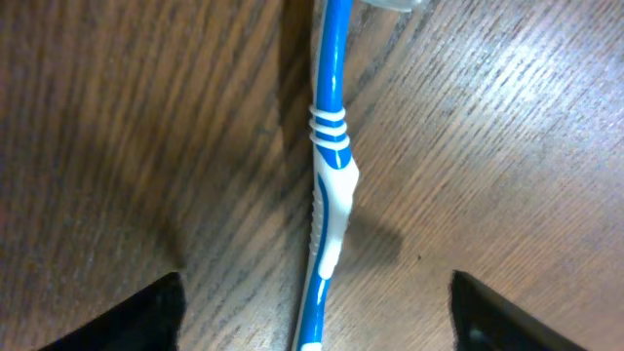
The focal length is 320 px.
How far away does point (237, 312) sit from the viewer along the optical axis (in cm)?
11.2

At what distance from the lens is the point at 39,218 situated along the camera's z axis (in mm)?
85

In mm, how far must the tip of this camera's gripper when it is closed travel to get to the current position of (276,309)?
26

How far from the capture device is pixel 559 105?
0.291ft

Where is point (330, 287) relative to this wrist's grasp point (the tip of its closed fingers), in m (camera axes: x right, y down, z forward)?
(0.008, 0.005, 0.017)

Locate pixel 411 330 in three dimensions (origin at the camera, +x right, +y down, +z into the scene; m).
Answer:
(0.042, 0.064, 0.130)

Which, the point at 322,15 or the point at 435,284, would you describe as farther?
the point at 435,284

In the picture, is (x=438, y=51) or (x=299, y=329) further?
(x=299, y=329)

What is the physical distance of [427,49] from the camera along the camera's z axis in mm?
77

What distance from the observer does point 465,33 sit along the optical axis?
0.076m

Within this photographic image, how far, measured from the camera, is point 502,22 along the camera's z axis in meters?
0.076

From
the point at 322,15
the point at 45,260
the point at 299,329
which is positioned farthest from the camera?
the point at 299,329

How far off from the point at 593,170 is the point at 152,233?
0.457 ft

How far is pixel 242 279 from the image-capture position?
105 mm

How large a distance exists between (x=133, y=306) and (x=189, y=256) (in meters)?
0.024

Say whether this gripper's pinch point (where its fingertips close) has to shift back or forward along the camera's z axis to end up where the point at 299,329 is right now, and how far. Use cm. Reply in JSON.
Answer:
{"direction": "forward", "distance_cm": 2.0}

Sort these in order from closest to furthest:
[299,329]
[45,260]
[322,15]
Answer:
[322,15] < [45,260] < [299,329]

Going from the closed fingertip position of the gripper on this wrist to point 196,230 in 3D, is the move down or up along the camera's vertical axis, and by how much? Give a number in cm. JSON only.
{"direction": "up", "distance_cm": 1.8}

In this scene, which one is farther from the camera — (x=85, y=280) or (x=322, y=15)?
(x=85, y=280)

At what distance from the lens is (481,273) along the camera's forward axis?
11.9 cm

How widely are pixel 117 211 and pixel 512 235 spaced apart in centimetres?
12.8

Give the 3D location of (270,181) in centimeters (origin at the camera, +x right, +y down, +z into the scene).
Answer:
(-1.1, 0.2, 8.9)

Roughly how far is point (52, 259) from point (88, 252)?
11 mm

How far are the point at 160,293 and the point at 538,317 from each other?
6.07 inches

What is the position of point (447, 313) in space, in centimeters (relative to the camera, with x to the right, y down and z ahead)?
(5.6, 5.6, 12.8)

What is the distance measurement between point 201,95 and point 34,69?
0.035 metres

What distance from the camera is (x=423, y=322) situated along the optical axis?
0.129 metres
